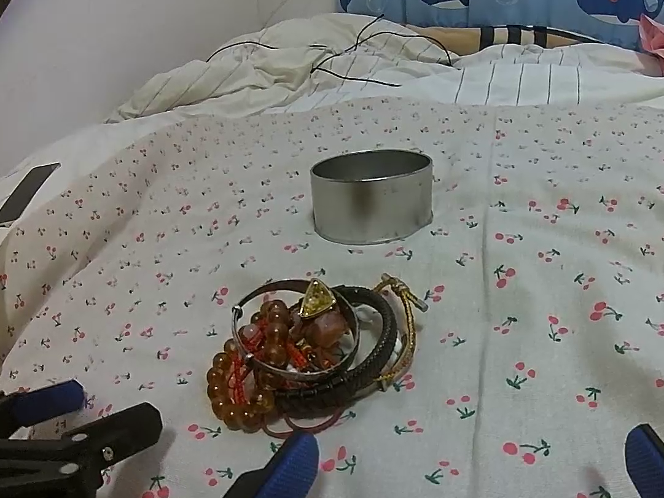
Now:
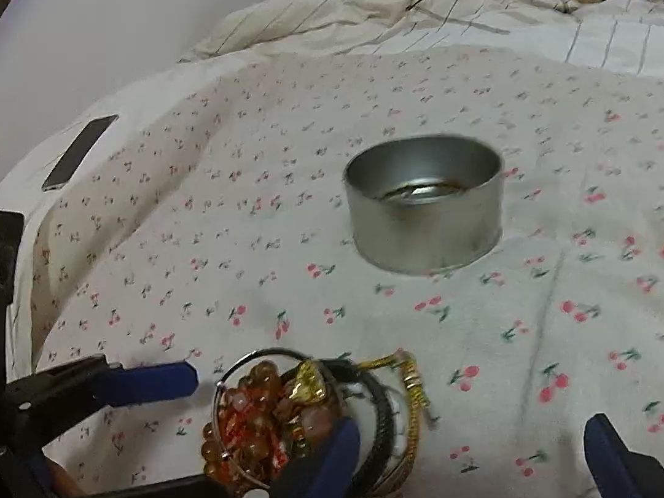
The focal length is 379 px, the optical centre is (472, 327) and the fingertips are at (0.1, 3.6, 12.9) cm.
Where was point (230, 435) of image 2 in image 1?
[252, 345]
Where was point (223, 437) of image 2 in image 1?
[247, 346]
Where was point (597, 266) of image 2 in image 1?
[514, 213]
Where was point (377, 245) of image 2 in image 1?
[340, 228]
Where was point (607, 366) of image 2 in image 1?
[538, 261]
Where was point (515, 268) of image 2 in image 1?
[453, 224]
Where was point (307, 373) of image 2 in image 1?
[316, 289]
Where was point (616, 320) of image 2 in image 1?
[536, 240]
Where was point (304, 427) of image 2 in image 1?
[318, 331]
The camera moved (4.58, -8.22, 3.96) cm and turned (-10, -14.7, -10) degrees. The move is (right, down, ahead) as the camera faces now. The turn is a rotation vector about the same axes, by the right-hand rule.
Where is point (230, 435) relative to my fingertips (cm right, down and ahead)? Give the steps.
Match in image 1: (252, 345)
Lens distortion: too large to triangulate
Estimated depth ≈ 13.5 cm
Right of the camera ≈ -10.5 cm
Down from the camera ≈ 4.7 cm
Offset = (right, down, depth) − fingertips = (-10.5, 4.7, 13.5) − (0.1, 3.6, 12.9) = (-10.6, 1.1, 0.6) cm
Between the fingers? no
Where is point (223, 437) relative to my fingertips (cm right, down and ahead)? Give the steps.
Match in image 1: (247, 346)
Lens distortion: too large to triangulate
Estimated depth ≈ 13.3 cm
Right of the camera ≈ -10.8 cm
Down from the camera ≈ 4.8 cm
Offset = (right, down, depth) − fingertips = (-10.8, 4.8, 13.3) − (0.1, 3.6, 12.9) = (-10.9, 1.2, 0.4) cm
Between the fingers? no
